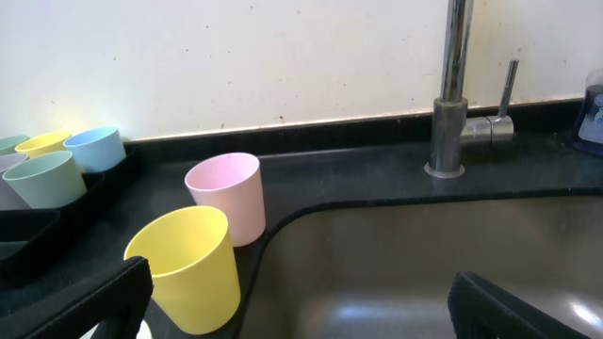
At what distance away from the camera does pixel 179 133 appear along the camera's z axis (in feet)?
1.723

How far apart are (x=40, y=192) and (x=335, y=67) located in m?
0.423

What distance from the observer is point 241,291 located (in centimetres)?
28.6

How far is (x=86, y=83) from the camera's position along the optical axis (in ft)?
1.631

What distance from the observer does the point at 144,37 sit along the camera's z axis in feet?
1.487

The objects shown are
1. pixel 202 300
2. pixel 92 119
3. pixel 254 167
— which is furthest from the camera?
pixel 92 119

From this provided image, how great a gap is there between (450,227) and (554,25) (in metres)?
0.306

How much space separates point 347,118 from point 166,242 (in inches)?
12.86

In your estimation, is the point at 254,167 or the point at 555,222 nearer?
the point at 254,167

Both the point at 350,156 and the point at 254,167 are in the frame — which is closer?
the point at 254,167

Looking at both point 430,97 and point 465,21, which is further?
point 430,97

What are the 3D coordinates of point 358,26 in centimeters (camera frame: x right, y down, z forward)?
(8.1, -20.1, 42.3)

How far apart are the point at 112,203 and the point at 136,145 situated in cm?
11.8

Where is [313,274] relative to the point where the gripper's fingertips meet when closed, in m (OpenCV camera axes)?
(0.017, 0.099, 0.308)

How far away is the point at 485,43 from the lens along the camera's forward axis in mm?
425

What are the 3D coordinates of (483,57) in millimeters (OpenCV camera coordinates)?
(260, -163, 434)

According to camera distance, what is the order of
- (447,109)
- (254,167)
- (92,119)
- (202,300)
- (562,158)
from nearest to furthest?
(202,300), (254,167), (447,109), (562,158), (92,119)

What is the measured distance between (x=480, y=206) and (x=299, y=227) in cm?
21.9

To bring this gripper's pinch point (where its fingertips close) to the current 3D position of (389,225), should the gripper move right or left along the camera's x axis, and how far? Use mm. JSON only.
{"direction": "right", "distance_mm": 113}

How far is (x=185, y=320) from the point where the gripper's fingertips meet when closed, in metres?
0.187

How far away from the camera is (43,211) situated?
376mm

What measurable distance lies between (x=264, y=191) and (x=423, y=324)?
27.9 cm

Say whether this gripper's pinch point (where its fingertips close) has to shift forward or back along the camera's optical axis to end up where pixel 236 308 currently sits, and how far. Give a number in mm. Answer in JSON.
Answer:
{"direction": "forward", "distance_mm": 169}

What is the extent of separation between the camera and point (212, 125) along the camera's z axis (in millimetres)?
512

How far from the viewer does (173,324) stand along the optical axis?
0.268 metres

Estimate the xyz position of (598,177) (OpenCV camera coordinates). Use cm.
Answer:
(35.0, 0.6, 35.9)

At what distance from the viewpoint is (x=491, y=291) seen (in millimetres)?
80
